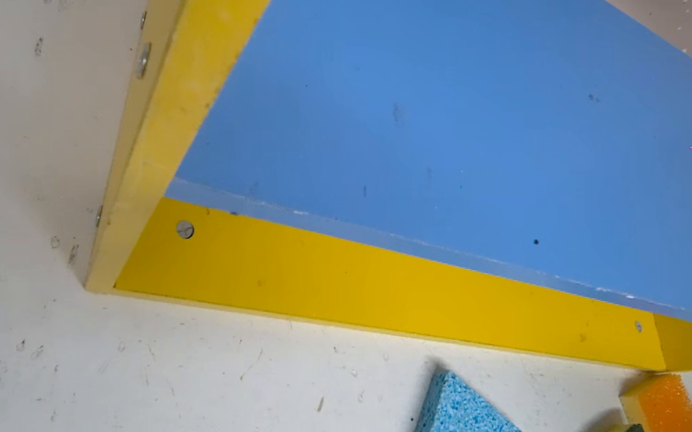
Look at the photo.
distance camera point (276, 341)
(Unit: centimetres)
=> 28.2
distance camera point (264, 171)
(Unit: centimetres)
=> 14.4
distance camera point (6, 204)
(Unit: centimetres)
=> 22.7
